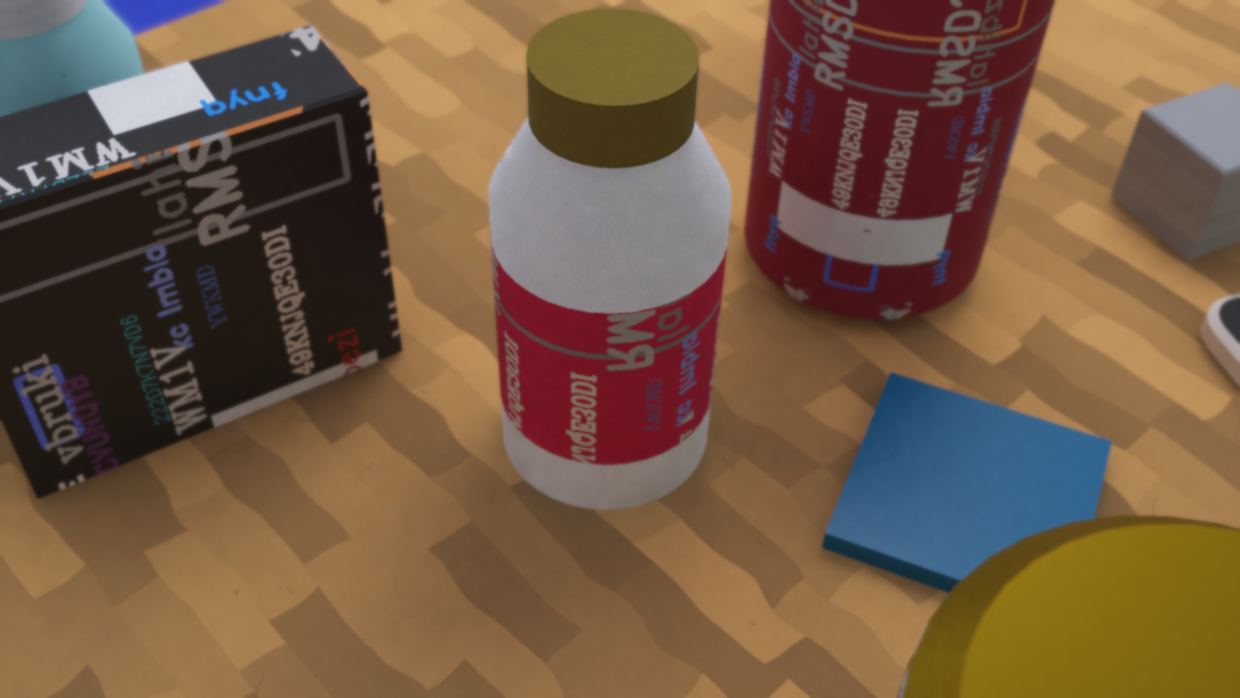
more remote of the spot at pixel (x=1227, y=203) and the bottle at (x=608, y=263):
The spot at pixel (x=1227, y=203).
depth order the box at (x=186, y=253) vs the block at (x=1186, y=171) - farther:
The block.
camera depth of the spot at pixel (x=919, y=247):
12.0 in.
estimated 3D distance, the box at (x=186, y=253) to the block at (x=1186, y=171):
9.4 in.
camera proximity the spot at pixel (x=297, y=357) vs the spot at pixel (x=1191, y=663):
The spot at pixel (x=1191, y=663).
